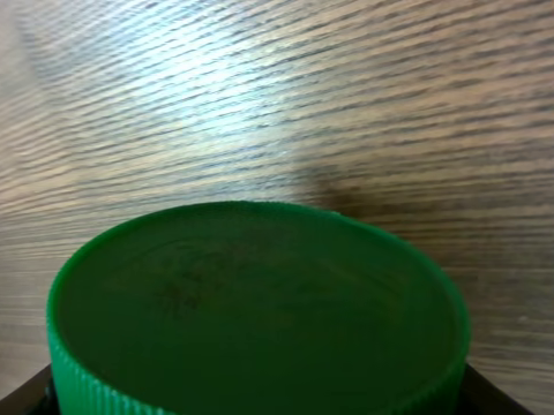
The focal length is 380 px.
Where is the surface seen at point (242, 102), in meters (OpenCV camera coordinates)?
(-0.010, -0.031, 0.111)

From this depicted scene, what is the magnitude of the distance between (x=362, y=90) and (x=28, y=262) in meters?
0.19

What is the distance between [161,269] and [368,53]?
0.234ft

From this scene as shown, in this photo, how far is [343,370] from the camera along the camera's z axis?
47 millimetres

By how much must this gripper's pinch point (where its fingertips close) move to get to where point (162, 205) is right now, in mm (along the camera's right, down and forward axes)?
(-37, -35, 43)

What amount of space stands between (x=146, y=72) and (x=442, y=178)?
9.6 cm

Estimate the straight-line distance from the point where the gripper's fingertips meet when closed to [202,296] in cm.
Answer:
4.4

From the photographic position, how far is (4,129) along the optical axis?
0.16m

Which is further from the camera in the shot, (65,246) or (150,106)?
(65,246)

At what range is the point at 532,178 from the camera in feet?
0.29

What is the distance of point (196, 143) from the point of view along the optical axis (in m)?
0.12

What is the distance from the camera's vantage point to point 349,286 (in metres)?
0.06

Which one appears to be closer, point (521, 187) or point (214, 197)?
point (521, 187)

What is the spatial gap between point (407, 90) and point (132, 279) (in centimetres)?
7.6

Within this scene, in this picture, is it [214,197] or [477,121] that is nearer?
[477,121]

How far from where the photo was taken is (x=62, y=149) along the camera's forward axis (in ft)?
0.50

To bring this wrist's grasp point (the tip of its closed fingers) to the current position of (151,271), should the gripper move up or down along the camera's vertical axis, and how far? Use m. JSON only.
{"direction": "up", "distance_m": 0.023}

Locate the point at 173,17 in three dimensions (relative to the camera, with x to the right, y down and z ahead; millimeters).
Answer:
(-31, -57, 111)

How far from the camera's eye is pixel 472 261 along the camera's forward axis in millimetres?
100

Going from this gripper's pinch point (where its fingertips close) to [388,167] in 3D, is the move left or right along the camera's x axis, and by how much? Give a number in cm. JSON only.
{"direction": "right", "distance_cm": 3.5}

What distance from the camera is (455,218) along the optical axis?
98 mm

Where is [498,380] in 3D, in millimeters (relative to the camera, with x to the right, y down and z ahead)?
(62, 49, 108)

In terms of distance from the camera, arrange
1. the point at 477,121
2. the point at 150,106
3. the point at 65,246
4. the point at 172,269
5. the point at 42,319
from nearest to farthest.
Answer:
the point at 172,269 < the point at 477,121 < the point at 150,106 < the point at 65,246 < the point at 42,319

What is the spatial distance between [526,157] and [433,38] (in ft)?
0.11

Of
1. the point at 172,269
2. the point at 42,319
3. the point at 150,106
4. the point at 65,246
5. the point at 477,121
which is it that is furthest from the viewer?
the point at 42,319

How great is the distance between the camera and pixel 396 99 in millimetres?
94

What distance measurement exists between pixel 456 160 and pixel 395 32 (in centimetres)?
3.4
